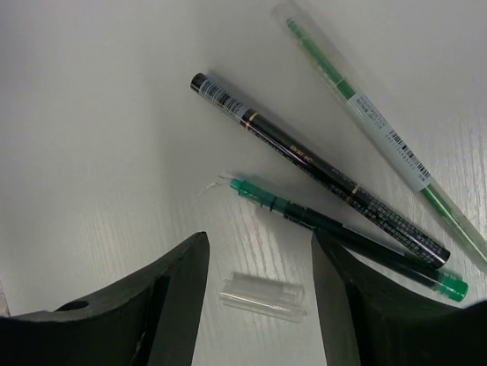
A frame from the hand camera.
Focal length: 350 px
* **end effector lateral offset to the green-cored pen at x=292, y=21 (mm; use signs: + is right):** 15
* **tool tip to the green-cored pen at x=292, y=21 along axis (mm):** 76
